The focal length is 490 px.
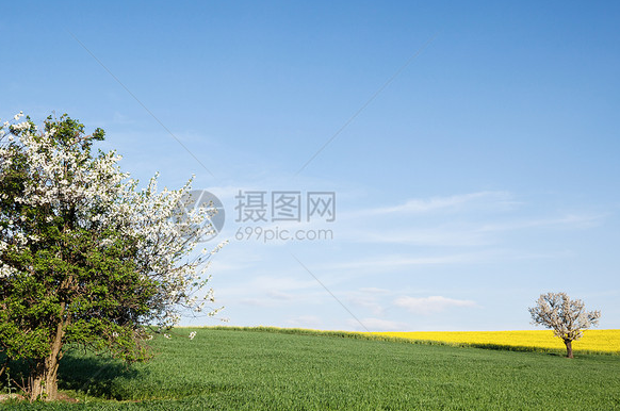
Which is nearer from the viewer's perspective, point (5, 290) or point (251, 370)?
point (5, 290)

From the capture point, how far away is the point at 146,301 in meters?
15.4

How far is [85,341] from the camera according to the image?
1387 cm

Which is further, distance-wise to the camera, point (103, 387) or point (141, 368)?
point (141, 368)

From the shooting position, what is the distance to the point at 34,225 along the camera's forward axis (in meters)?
13.8

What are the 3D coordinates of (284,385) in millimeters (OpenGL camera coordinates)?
(-1080, -7462, -20119)

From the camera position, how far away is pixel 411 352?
47.9m

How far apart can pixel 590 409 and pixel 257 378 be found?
13.0 metres

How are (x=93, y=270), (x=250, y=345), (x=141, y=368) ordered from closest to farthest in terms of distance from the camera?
(x=93, y=270) < (x=141, y=368) < (x=250, y=345)

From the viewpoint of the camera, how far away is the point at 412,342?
70.8 meters

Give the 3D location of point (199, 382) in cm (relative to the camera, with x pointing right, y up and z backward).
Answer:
(-467, -748, -2013)

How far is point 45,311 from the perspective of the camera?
43.1 ft

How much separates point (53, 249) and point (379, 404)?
1135cm

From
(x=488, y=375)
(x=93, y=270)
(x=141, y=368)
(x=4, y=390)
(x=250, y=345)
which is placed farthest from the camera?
(x=250, y=345)

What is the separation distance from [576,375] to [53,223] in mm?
33175

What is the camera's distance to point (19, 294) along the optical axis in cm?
1328

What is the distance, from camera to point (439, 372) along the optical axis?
30.3 metres

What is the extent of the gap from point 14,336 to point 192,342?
108 ft

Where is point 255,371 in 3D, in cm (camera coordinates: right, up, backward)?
(-297, -882, -2575)

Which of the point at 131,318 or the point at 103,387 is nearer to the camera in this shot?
the point at 131,318

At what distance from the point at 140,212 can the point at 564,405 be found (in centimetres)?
1674

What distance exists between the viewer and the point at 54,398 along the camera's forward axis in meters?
14.4

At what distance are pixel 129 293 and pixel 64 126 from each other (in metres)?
5.78
